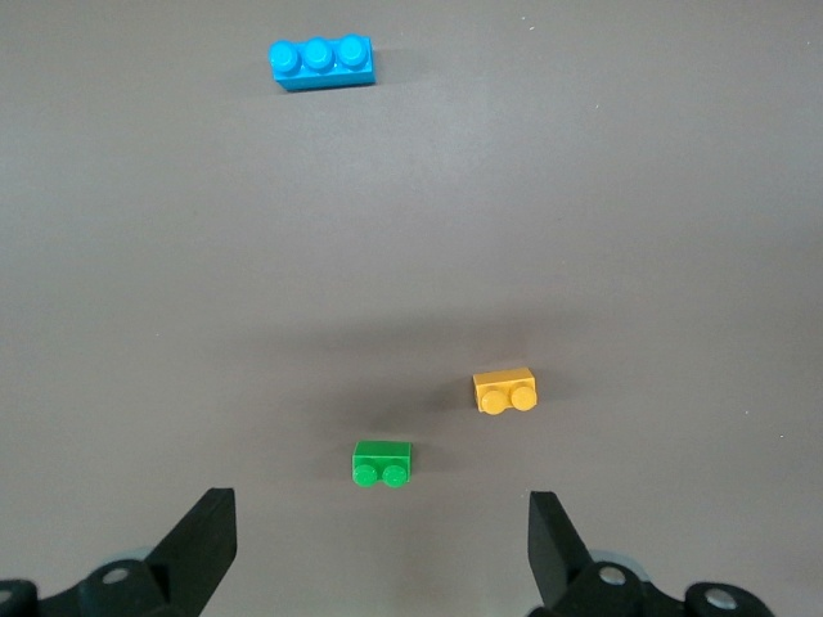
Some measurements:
In the displayed image, does the blue brick seen at [318, 63] lie down or up relative to the green brick seen at [383, 462]?
1) up 2) down
=> 1) up
Should the gripper translate right or left in the image frame to decrease separation from the yellow block seen at [502, 391]?
1) right 2) left
=> 1) right
To withdraw sideways from the blue brick seen at [318, 63], should the gripper move to the left or to the right?
1) right 2) left
=> 1) right
With the gripper held still, toward which side of the image should the green brick seen at [383, 462] be moved to come in line with it?
1) left 2) right
=> 2) right
